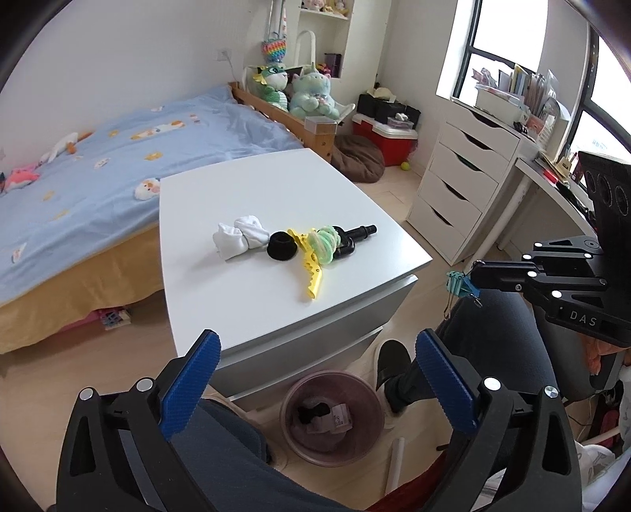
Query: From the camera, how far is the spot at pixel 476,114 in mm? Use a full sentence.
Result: Seen from the camera, the spot at pixel 476,114 lies at a depth of 647 millimeters.
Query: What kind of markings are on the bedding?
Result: It has small cartoon-like figures scattered over it.
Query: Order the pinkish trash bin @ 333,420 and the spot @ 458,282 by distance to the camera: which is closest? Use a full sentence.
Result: The pinkish trash bin @ 333,420 and the spot @ 458,282 differ in depth, and the closer of them is the spot @ 458,282.
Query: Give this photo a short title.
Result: Gripper facing a bedroom tabletop
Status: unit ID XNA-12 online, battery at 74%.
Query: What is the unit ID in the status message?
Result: The unit ID is XNA-12.
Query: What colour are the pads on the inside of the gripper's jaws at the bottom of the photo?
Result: The pads are blue.
